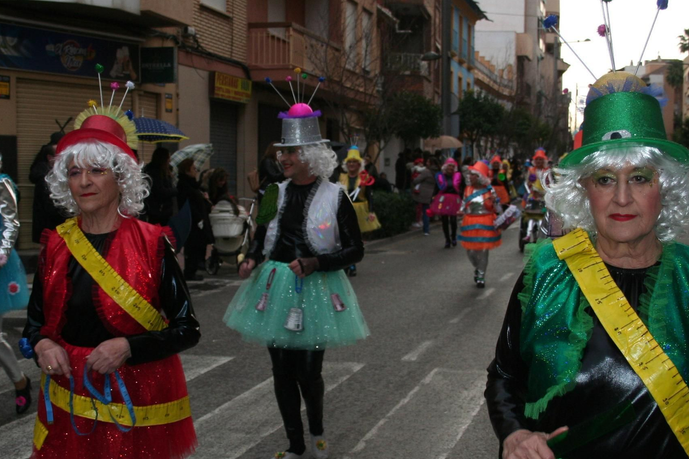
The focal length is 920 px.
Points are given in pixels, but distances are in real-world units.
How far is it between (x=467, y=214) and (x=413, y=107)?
53.1 ft

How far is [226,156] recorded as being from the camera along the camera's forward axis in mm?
22420

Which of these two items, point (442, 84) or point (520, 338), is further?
point (442, 84)

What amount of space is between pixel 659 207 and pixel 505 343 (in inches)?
21.1

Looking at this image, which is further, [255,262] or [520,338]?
[255,262]

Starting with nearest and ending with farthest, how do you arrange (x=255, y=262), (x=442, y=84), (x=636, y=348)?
(x=636, y=348)
(x=255, y=262)
(x=442, y=84)

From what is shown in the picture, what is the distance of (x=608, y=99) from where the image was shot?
7.98 ft

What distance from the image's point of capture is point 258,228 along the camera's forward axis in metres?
5.72

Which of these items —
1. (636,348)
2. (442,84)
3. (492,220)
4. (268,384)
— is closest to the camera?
(636,348)

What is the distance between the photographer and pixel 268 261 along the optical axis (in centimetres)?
549

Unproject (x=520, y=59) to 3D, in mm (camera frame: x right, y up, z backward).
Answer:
(14353, 13849, -75484)

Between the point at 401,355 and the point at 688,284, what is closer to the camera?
the point at 688,284

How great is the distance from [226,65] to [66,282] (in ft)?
62.1

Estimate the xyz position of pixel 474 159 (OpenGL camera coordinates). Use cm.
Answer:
(622, 333, -4428)

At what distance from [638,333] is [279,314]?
3.19 m

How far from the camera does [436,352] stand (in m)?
8.46

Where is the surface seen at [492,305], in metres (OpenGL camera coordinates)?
(1.83, -0.94, -11.37)

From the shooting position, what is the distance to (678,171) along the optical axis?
7.97 feet

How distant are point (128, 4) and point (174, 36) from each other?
2.12m

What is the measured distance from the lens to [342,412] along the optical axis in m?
6.41

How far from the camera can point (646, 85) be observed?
3054 millimetres

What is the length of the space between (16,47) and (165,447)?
13531 millimetres

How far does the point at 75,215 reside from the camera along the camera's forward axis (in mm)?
3679
